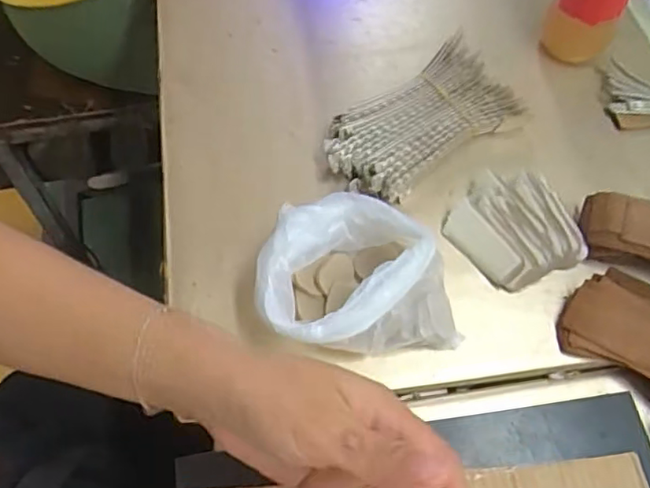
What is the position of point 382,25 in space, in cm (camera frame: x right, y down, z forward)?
(5.5, -21.0, 57.6)

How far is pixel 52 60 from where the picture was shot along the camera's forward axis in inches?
30.94

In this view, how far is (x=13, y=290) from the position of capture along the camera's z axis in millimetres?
310

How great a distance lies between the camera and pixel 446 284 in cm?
45.3

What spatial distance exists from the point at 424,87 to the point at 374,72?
6.3 centimetres

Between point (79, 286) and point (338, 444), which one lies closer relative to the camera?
point (338, 444)

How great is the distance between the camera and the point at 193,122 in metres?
0.526

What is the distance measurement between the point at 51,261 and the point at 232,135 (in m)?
0.233

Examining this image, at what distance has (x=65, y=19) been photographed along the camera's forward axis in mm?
693

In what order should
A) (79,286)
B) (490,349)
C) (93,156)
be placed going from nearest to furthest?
(79,286)
(490,349)
(93,156)

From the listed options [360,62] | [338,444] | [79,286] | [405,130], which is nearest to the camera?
[338,444]

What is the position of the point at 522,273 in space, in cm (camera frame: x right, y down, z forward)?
(14.8, 2.2, 44.8)

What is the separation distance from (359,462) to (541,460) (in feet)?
0.626

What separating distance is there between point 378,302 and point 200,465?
5.95 inches

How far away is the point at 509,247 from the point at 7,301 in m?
0.337

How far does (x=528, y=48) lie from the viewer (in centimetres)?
56.5

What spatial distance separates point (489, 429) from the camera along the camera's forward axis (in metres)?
0.388

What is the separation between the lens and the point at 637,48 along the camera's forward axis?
0.554 metres

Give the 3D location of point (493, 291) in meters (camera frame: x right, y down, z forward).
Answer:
(0.128, 0.036, 0.456)

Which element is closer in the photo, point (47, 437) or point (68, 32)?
point (47, 437)

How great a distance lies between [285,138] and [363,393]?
30.4 centimetres

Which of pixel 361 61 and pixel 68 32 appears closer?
pixel 361 61

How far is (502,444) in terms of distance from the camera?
1.256ft
